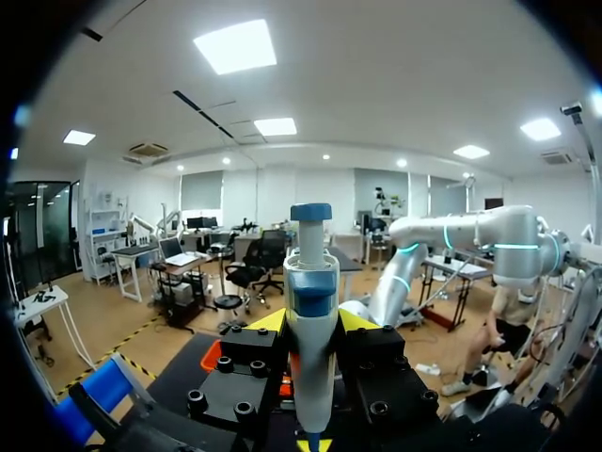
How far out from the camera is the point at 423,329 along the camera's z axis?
1.881 m

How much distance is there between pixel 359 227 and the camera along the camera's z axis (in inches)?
204.79

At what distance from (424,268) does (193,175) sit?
680.8 centimetres

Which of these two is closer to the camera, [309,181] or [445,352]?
[445,352]

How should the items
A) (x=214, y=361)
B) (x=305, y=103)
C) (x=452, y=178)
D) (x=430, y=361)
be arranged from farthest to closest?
(x=452, y=178) > (x=305, y=103) > (x=430, y=361) > (x=214, y=361)

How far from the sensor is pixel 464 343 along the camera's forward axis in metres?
1.447

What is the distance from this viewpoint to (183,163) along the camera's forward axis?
12.653ft

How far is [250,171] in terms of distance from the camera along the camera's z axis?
510.5 centimetres

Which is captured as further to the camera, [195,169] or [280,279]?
[195,169]

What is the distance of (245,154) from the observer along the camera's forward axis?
3864 millimetres

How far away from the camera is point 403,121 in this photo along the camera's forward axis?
2.333 meters

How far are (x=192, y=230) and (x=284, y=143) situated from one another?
3.756 metres

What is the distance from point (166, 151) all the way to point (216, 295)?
3076 mm

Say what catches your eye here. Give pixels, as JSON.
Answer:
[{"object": "pipette", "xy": [311, 312]}]

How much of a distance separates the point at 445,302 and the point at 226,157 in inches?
198.28

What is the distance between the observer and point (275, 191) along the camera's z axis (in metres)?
5.033

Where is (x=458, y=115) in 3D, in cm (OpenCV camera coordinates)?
(192.9, -157.8, 171.8)

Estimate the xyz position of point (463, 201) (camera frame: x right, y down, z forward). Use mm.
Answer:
(4829, -1107, 4944)
